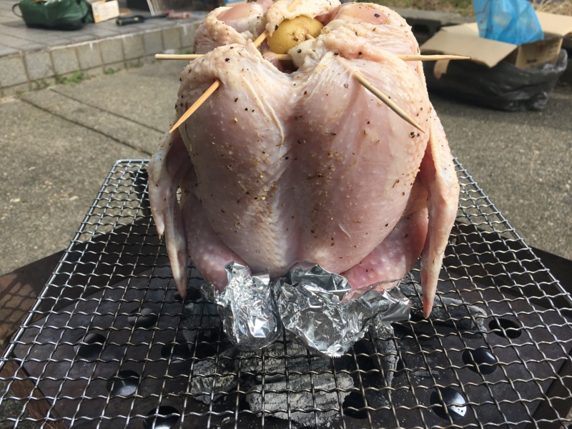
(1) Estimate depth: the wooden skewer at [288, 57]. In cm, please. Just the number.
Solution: 35.3
